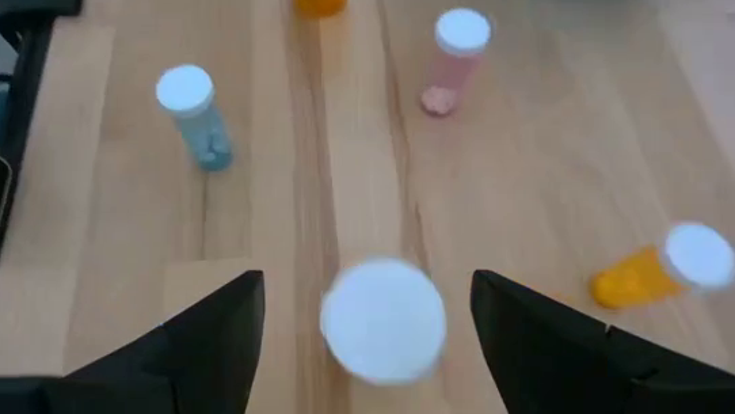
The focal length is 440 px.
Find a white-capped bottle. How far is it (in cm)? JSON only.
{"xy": [384, 318], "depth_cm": 15.7}
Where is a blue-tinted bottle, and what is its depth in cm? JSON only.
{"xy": [193, 116], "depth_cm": 20.7}
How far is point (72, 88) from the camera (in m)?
0.279
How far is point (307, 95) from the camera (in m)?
0.275
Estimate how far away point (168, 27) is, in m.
0.300
